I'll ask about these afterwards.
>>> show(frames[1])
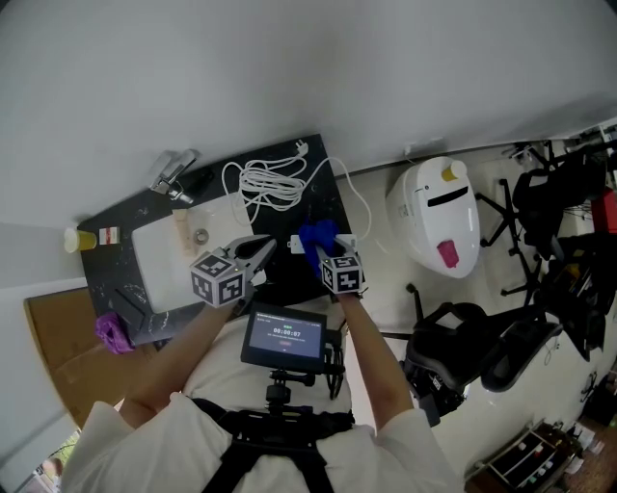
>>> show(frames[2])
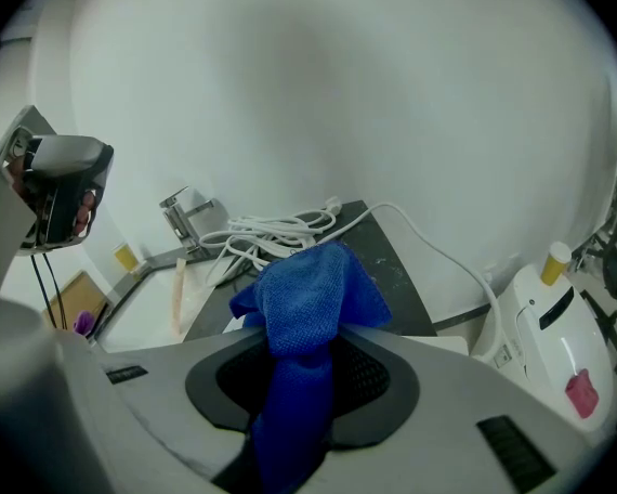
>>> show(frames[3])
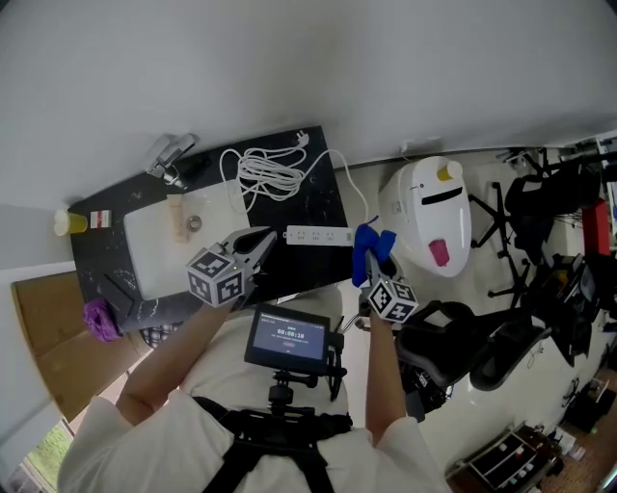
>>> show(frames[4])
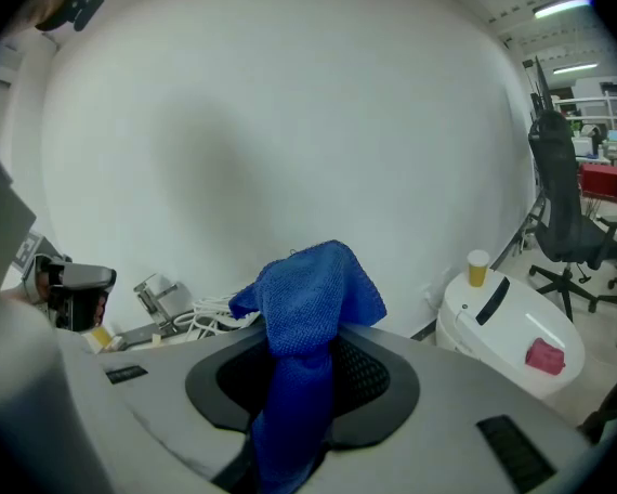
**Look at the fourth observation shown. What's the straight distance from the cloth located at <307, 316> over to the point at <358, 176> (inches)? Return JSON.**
{"value_in": 23.0}

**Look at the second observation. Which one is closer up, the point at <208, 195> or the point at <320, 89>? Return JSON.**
{"value": "point at <320, 89>"}

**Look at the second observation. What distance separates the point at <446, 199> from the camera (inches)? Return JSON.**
{"value_in": 15.7}

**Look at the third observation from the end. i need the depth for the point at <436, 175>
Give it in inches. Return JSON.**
{"value_in": 14.6}

